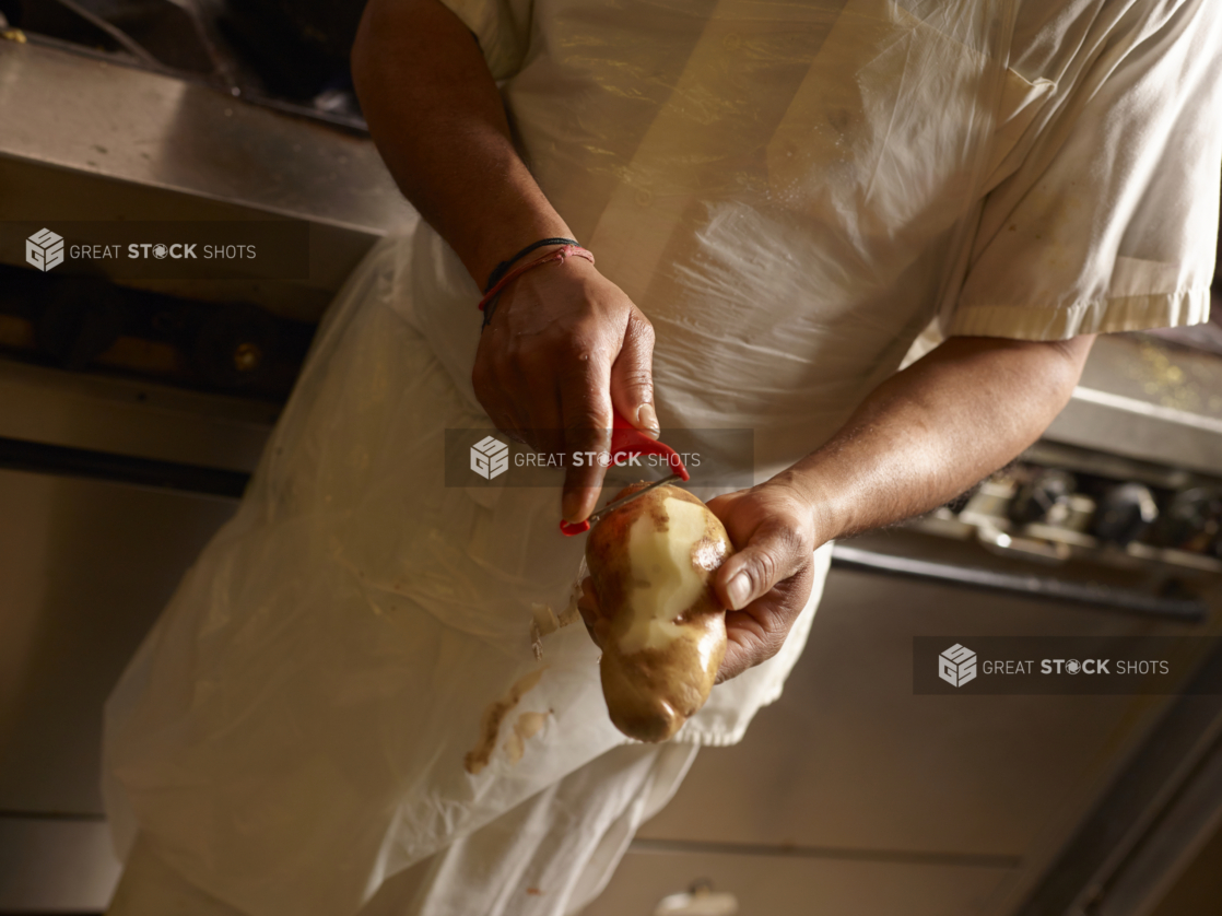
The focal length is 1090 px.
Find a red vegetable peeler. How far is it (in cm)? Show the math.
Pixel: (619, 456)
Edge pixels: (571, 537), (655, 439)
Size in pixels = √((655 - 571)² + (537 - 439)²) = 129 px
True size ≈ 7.2 cm
Depth = focal length × true size / size in pixels = 1090 × 7.2 / 129 = 60.8 cm
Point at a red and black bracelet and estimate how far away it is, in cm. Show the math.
Pixel: (514, 273)
Edge pixels: (479, 301), (576, 241)
Size in pixels = √((576 - 479)² + (301 - 241)²) = 114 px
True size ≈ 6.5 cm
Depth = focal length × true size / size in pixels = 1090 × 6.5 / 114 = 62.1 cm
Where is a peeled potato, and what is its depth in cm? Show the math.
Pixel: (656, 608)
Edge pixels: (654, 740), (661, 486)
Size in pixels = √((661 - 654)² + (740 - 486)²) = 254 px
True size ≈ 13.7 cm
Depth = focal length × true size / size in pixels = 1090 × 13.7 / 254 = 58.8 cm
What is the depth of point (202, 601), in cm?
84.5
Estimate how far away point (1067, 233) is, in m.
0.681
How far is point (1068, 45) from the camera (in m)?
0.653
